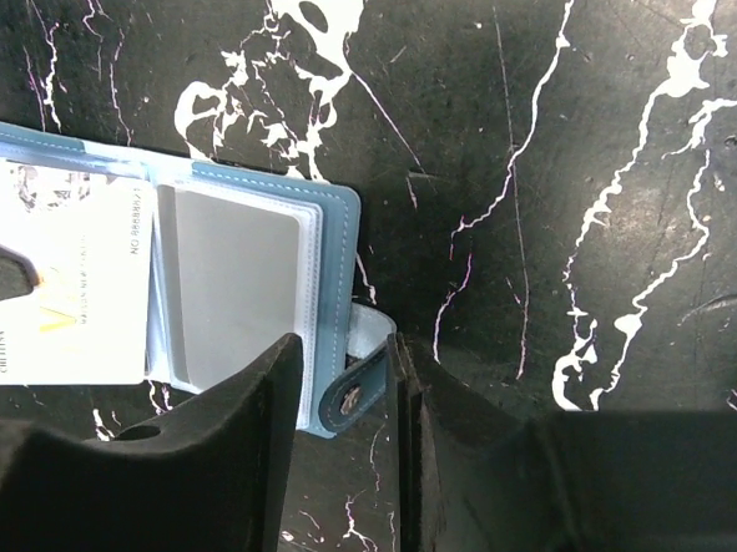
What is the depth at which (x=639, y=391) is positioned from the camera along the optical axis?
0.154 metres

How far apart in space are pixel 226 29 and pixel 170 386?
15.2 centimetres

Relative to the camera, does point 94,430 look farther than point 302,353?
Yes

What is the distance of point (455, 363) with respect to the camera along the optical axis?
0.557ft

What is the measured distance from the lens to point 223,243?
0.164 m

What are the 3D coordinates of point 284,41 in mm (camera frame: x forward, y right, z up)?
(138, -23, 66)

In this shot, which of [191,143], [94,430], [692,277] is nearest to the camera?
[692,277]

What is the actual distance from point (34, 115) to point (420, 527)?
186 mm

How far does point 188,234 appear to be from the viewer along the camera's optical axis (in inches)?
6.57

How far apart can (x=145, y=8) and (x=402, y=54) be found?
0.079 meters

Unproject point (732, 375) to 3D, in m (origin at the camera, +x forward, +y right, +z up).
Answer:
(0.143, 0.108, -0.030)

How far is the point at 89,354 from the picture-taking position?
0.185 metres

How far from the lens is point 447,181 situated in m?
0.143

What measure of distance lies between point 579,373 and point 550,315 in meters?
0.023

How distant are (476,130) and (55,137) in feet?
0.479

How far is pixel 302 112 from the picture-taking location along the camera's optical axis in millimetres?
146

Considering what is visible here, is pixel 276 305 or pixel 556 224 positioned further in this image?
pixel 276 305

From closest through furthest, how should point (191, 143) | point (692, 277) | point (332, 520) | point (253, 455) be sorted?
point (253, 455)
point (692, 277)
point (191, 143)
point (332, 520)

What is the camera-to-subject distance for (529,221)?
0.461 feet

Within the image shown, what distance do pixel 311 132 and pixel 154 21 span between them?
5.7 cm

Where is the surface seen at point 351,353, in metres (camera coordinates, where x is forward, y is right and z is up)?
(0.176, -0.006, -0.028)

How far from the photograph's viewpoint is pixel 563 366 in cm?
15.8

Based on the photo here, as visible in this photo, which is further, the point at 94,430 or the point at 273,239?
the point at 94,430
